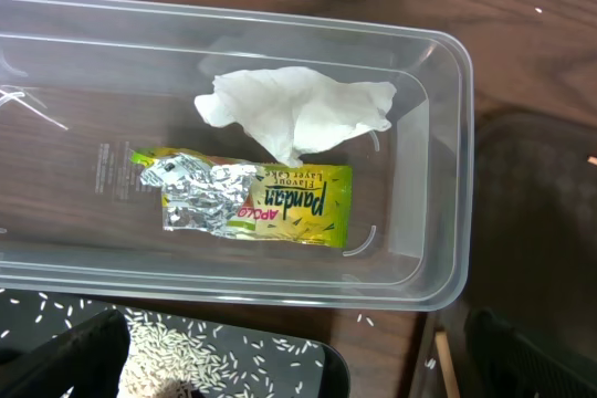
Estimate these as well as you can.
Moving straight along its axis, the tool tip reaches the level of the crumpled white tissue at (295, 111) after 137 mm.
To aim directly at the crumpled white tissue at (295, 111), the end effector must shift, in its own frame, up.
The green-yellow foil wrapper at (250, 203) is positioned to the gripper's left.
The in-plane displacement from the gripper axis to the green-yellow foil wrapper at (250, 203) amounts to 31 mm left and 35 mm down.
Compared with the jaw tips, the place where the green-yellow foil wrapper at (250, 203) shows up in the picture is higher.
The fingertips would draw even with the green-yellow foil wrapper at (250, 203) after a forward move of 143 mm.
